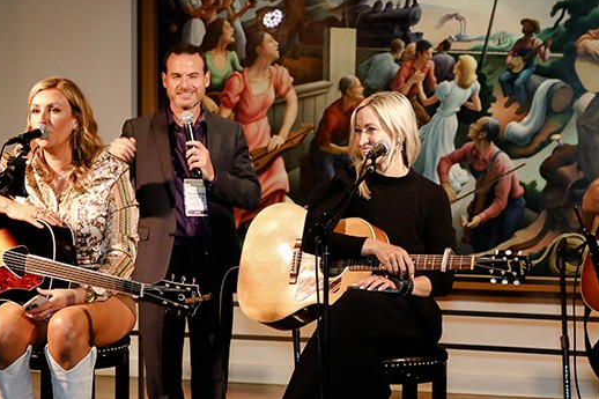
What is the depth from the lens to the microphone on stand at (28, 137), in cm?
401.6
